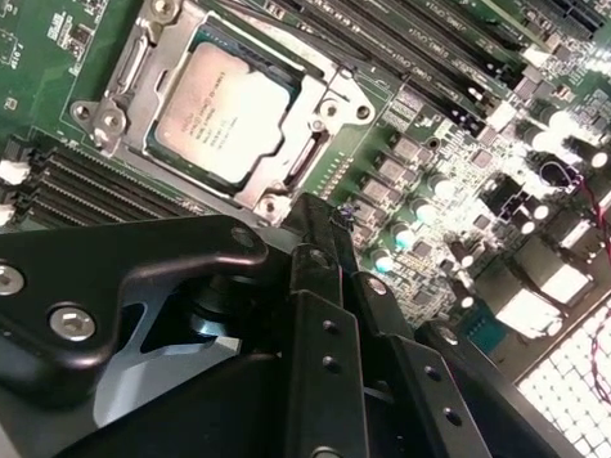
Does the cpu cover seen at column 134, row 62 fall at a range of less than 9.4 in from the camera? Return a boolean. true
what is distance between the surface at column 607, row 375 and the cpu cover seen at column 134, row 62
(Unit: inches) 8.2 in
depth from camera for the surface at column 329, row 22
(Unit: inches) 7.3 in
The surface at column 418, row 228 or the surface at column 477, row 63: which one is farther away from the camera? the surface at column 418, row 228
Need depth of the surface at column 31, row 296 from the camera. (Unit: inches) 2.7 in
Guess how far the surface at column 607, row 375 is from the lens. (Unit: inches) 7.4 in
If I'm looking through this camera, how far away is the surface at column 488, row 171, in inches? 8.6 in
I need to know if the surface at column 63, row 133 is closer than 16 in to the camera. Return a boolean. true
